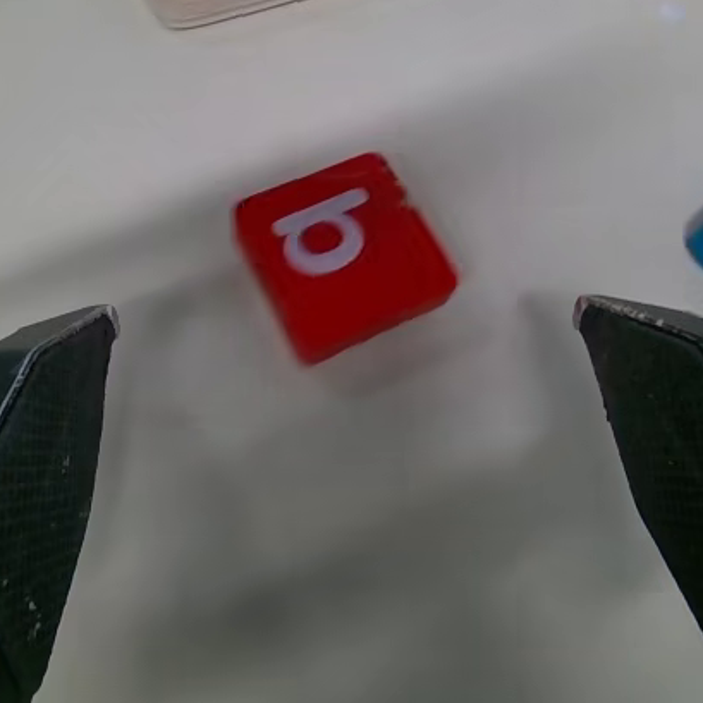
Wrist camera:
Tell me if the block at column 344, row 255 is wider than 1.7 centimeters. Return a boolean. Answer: true
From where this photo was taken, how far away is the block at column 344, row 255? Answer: approx. 4.7 inches
